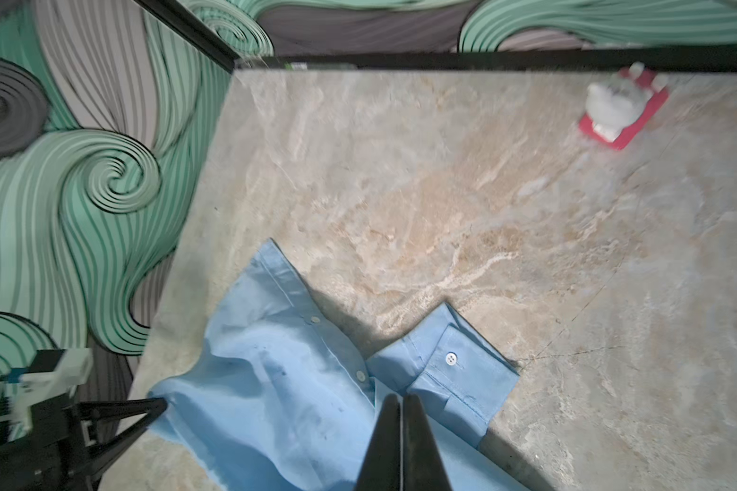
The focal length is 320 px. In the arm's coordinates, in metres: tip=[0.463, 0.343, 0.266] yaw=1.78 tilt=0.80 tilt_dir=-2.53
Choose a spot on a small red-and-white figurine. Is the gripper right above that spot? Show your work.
Small red-and-white figurine: at (624, 102)
Where the gripper would land: (491, 342)
Gap right in the picture ≈ 0.123 m
Gap up in the picture ≈ 0.173 m
Picture right, in the arm's axes = (cos(yaw), sin(yaw)) = (cos(1.78), sin(1.78)) = (-0.208, 0.978)
Picture up, in the arm's axes = (-sin(yaw), cos(yaw)) = (-0.978, -0.208)
Move = gap right * picture right + gap up * picture up = 0.123 * (-0.208, 0.978) + 0.173 * (-0.978, -0.208) = (-0.195, 0.084) m
Goal = tip + move = (0.463, 0.343) + (-0.195, 0.084) = (0.268, 0.427) m
Length of the move = sqrt((-0.195)^2 + 0.084^2) = 0.212 m
Lined up (within 0.02 m)? 0.212 >= 0.02, so no
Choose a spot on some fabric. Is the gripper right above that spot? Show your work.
Fabric: at (280, 395)
Where the gripper would land: (491, 342)
Gap right in the picture ≈ -0.244 m
Gap up in the picture ≈ -0.059 m
Picture right, in the arm's axes = (cos(yaw), sin(yaw)) = (cos(1.78), sin(1.78)) = (-0.208, 0.978)
Picture up, in the arm's axes = (-sin(yaw), cos(yaw)) = (-0.978, -0.208)
Move = gap right * picture right + gap up * picture up = -0.244 * (-0.208, 0.978) + (-0.059) * (-0.978, -0.208) = (0.108, -0.226) m
Goal = tip + move = (0.463, 0.343) + (0.108, -0.226) = (0.571, 0.117) m
Length of the move = sqrt(0.108^2 + (-0.226)^2) = 0.250 m
Lined up (within 0.02 m)? 0.250 >= 0.02, so no
